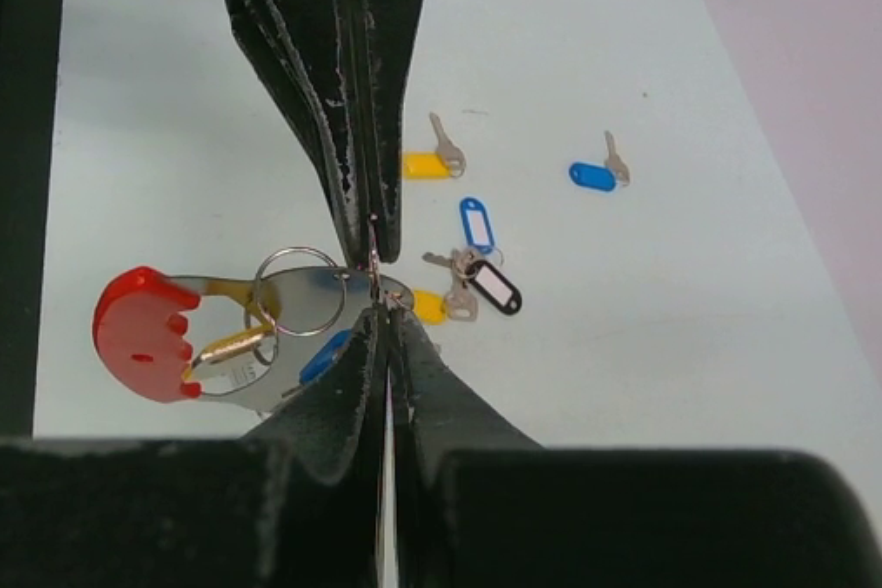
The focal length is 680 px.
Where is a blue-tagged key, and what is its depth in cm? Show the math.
Pixel: (477, 223)
Edges: (469, 196), (484, 254)
Size in the image = √((484 - 469)² + (254 - 196)²) = 60 px
Actual size ≈ 4.7 cm
Depth = focal length · actual size / size in the image = 680 · 4.7 / 60 = 53.3 cm
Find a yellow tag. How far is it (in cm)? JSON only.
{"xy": [418, 164], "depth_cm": 50.8}
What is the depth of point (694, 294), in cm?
57.2
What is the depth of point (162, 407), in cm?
36.1
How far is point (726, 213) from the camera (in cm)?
64.0
